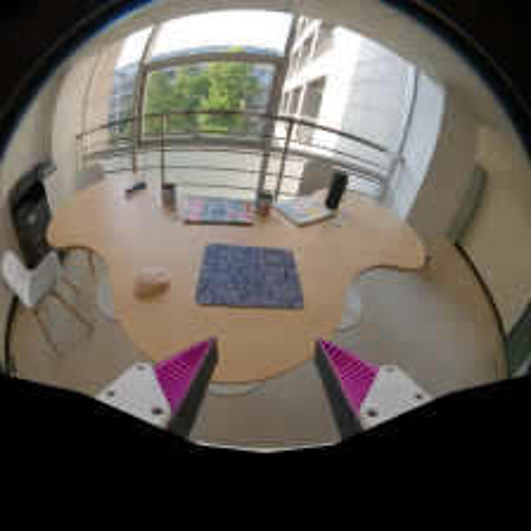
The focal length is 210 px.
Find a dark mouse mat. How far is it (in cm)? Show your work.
Pixel: (250, 276)
Edge pixels: (200, 276), (297, 276)
Size in pixels = 297 − 200 = 97 px
Real size ≈ 29.7 cm
Depth = focal length × real size ÷ size in pixels = 210 × 29.7 ÷ 97 = 64.3 cm
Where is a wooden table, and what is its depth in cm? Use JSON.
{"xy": [143, 333], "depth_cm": 42.4}
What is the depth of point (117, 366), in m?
0.896
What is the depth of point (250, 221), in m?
0.829
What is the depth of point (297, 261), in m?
0.706
